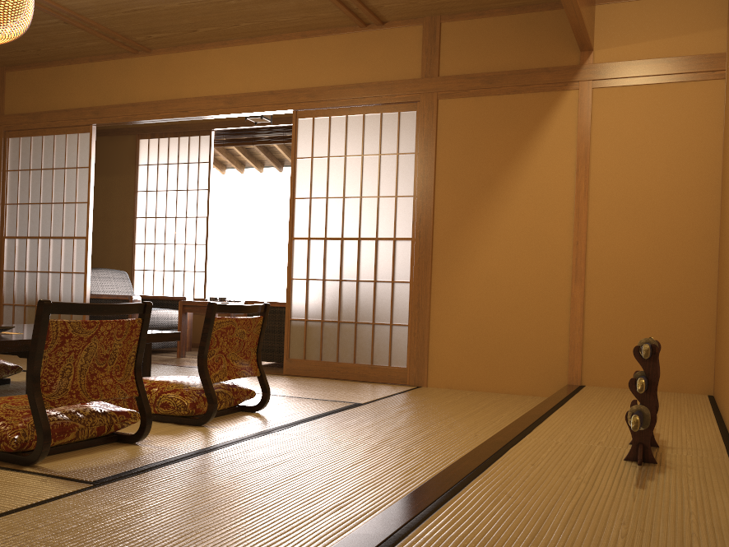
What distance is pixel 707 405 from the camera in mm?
3761

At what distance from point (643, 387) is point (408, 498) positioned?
0.83 m

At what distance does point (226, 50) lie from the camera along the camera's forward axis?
564 cm

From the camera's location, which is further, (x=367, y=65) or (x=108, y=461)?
(x=367, y=65)

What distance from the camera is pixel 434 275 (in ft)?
16.1

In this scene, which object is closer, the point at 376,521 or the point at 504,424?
the point at 376,521

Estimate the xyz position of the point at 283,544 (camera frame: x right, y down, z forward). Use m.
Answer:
(-0.19, 0.64, 1.72)

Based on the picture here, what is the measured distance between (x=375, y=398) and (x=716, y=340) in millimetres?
1997

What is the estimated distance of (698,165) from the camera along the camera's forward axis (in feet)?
14.0

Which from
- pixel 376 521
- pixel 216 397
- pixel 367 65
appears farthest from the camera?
pixel 367 65

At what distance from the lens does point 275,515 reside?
6.34 ft

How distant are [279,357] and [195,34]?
2521 millimetres

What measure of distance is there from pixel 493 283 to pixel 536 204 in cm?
57

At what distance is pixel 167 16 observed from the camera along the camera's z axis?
520 cm

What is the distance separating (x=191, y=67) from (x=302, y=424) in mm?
3517

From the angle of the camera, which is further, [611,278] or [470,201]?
[470,201]

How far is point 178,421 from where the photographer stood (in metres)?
3.22

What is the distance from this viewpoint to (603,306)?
14.6 ft

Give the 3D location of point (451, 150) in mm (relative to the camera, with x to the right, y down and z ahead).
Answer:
(580, -822, 4890)

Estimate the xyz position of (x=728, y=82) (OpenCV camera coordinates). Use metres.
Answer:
(1.98, -1.04, 3.96)

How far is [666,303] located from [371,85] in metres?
2.43

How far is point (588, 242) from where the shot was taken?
14.8 feet

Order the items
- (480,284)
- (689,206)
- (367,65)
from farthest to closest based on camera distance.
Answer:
(367,65) > (480,284) > (689,206)
